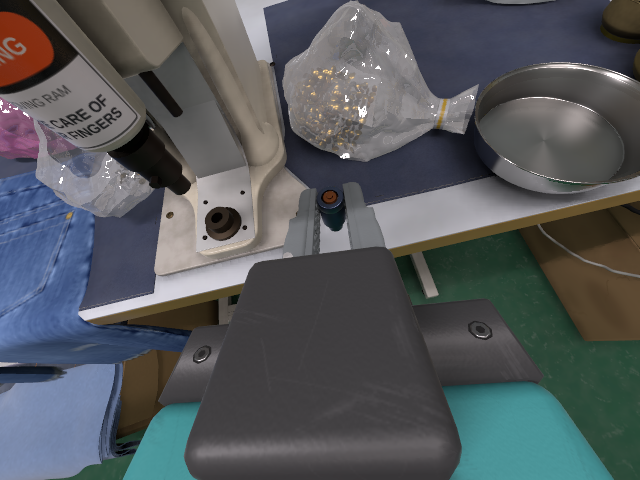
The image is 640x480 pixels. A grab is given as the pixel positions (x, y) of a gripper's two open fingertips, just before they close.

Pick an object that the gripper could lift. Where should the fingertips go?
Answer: [[422, 125], [452, 126]]

